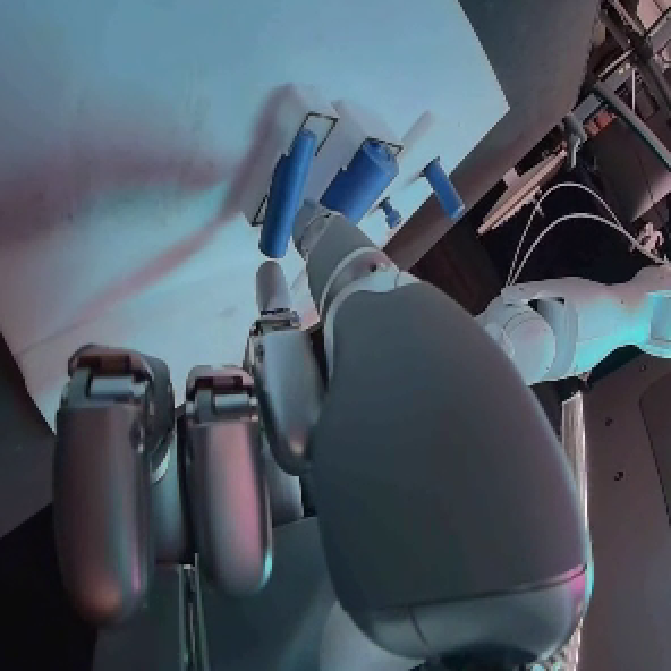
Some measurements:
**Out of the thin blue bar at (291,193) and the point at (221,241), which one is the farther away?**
the point at (221,241)

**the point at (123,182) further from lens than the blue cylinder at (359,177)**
no

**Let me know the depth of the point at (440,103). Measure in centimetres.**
17.9 cm

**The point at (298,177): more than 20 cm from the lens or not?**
no

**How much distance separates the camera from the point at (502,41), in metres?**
0.155 m

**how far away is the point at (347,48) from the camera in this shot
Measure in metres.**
0.103 m

